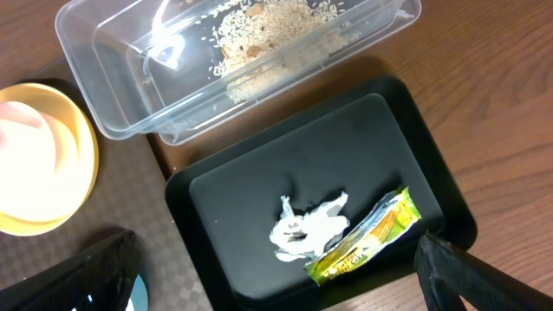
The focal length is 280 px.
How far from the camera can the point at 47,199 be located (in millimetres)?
349

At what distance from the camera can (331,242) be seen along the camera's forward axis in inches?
11.81

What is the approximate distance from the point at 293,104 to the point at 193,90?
0.119 m

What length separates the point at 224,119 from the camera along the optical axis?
12.86 inches

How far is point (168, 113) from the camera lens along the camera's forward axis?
24.9cm

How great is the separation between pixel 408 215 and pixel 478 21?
0.727ft

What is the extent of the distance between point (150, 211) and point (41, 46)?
27.0 centimetres

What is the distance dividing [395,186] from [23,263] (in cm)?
46.9

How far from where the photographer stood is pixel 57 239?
352 mm

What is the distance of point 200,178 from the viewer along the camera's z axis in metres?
0.330

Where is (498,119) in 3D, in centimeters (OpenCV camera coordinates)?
(23.4, -3.7, 29.5)

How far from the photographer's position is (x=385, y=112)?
30.8 centimetres

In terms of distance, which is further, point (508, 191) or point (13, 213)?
point (13, 213)

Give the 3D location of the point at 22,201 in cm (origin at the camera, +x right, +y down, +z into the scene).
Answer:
(-32.3, 5.9, 35.2)

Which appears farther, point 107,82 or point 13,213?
point 13,213

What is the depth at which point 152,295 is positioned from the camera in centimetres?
33.2

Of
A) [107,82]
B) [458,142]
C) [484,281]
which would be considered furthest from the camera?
[458,142]

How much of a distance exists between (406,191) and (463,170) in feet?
0.219

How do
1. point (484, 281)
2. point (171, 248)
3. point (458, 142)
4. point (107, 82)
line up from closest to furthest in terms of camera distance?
point (484, 281)
point (107, 82)
point (458, 142)
point (171, 248)

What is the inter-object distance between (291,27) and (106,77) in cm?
20.0

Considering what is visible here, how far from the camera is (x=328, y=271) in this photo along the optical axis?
29.4 centimetres

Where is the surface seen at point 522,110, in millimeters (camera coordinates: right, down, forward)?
(256, -47, 292)

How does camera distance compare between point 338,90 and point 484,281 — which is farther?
point 338,90
